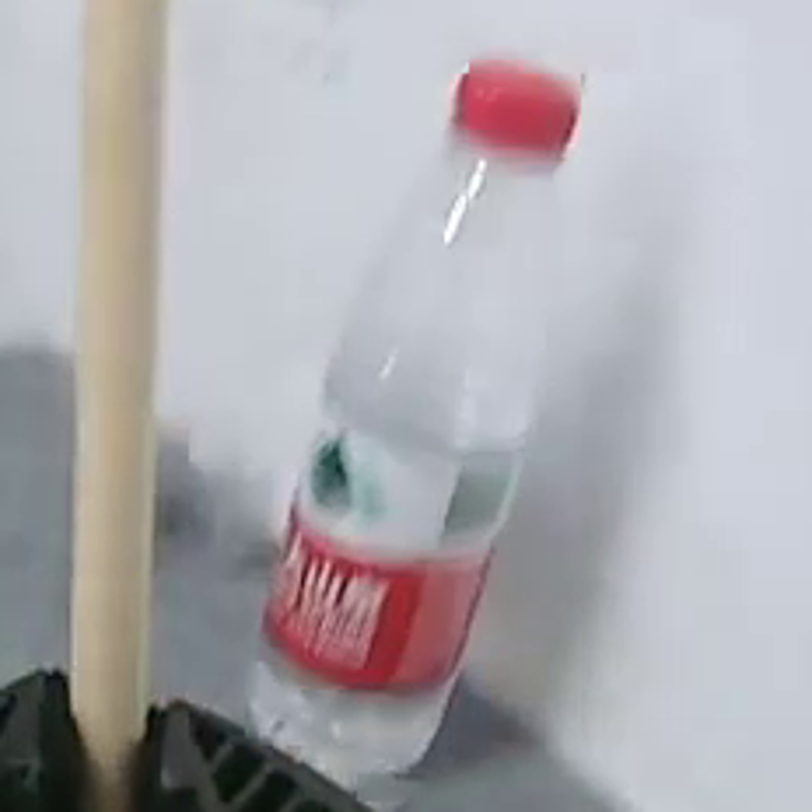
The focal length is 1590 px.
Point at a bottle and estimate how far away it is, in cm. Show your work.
Position in the image: (407, 449)
Opposite edges: (324, 394), (523, 447)
Span in the image = √((523 − 324)² + (447 − 394)²) = 206 px
Real span ≈ 5.5 cm
Distance from the camera = focal length × real span / span in the image = 1590 × 5.5 / 206 = 42.5 cm
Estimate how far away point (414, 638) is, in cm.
44.4
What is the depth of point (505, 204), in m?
0.397
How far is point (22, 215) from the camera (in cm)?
65.8
